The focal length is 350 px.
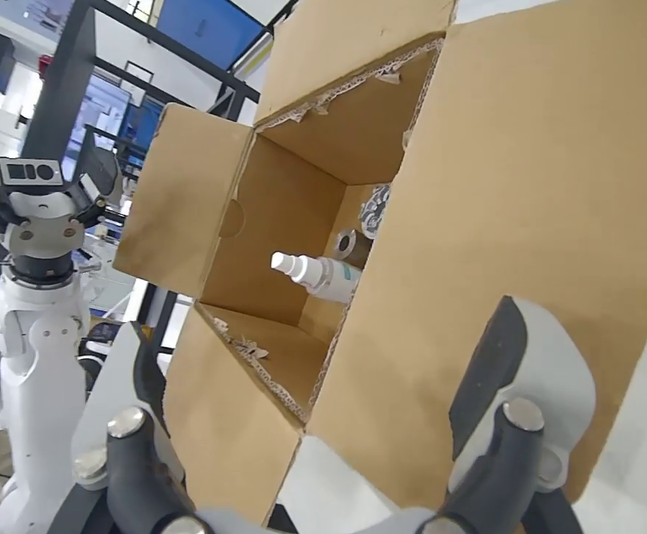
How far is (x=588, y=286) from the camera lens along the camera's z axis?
0.367 ft

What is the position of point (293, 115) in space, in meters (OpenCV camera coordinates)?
(-0.032, -0.149, 0.362)

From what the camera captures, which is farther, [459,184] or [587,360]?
[459,184]

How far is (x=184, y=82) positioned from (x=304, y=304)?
3.344 m

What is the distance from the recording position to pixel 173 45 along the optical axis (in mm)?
744

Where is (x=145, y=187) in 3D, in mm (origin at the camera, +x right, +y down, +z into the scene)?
(-224, -96, 449)

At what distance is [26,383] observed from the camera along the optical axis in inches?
15.36

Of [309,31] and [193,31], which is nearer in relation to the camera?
[309,31]

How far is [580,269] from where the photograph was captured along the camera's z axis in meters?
0.115

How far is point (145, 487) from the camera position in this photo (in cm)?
6.4

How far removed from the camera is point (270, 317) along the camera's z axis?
491mm

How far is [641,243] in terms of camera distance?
0.339ft

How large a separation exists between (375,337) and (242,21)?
3.700 m

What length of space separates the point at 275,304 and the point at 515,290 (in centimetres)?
39.1

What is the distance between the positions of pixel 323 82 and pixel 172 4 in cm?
365.7

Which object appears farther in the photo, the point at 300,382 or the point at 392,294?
the point at 300,382

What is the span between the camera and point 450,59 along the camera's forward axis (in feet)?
0.605
